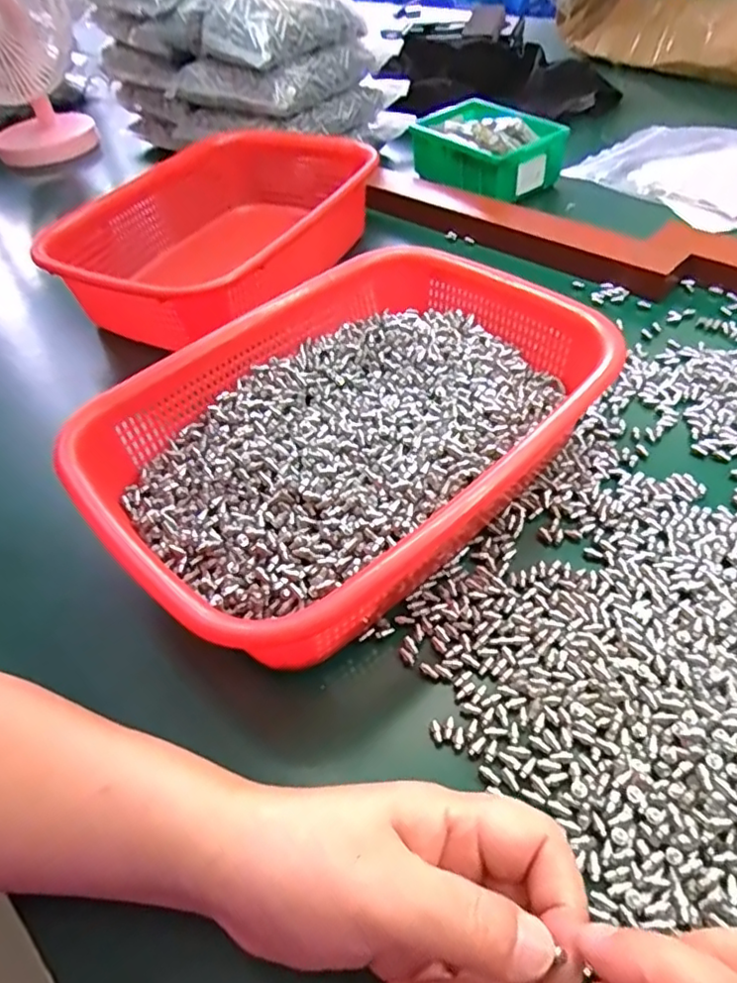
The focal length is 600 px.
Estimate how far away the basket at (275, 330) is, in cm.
35.1
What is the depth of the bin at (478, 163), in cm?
63.9
